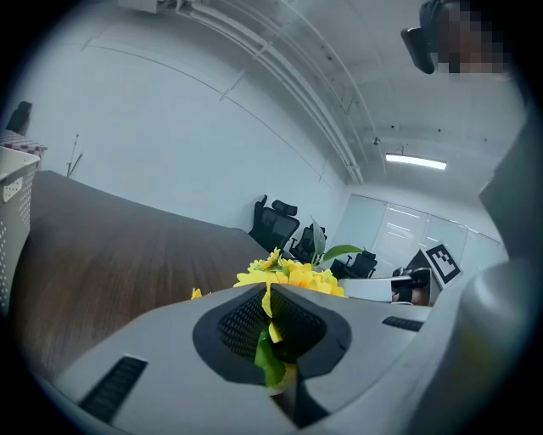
Query: So how far is the spot at pixel 366,216 from the spot at pixel 165,162?
A) 2.25 m
B) 4.13 m
Result: B
Query: The spot at pixel 366,216 — depth?
A) 2.89 m
B) 1.81 m
Result: A
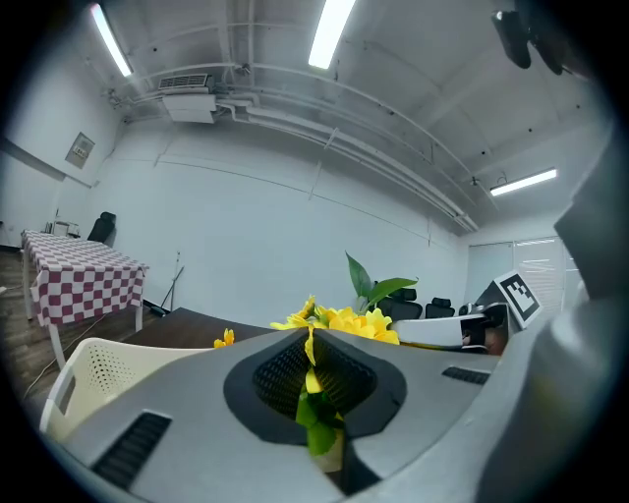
Query: So how far is the spot at pixel 395,210 from the spot at pixel 434,229?
A) 0.68 m
B) 0.40 m
C) 1.97 m
D) 1.16 m
Result: D
Query: The spot at pixel 434,229 — depth?
A) 4.20 m
B) 2.55 m
Result: B
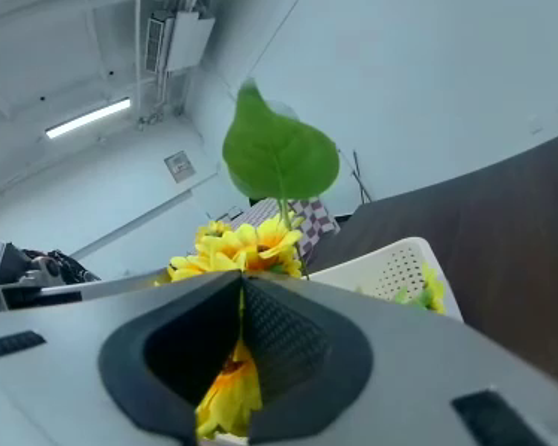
Query: So how far is the spot at pixel 100,163 from the spot at pixel 91,48?
A) 2.14 m
B) 1.29 m
Result: A
Query: The spot at pixel 161,203 — depth?
A) 3.75 m
B) 0.53 m
C) 1.02 m
D) 1.95 m
Result: A
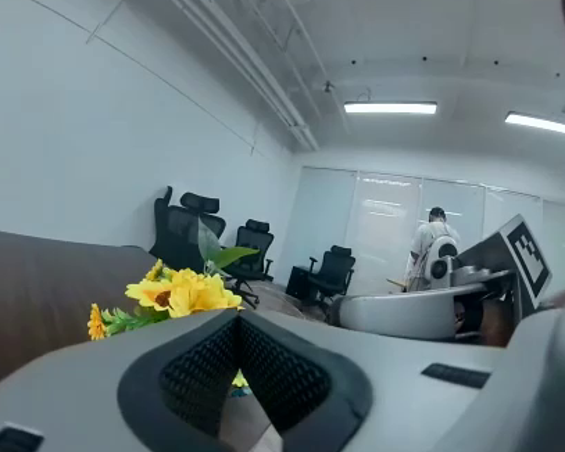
Query: So how far is the spot at pixel 81,74 from the spot at pixel 243,7?
A) 0.31 m
B) 2.12 m
C) 1.12 m
D) 0.59 m
Result: B
Query: The spot at pixel 132,85 — depth?
A) 2.47 m
B) 0.32 m
C) 1.25 m
D) 0.64 m
Result: C
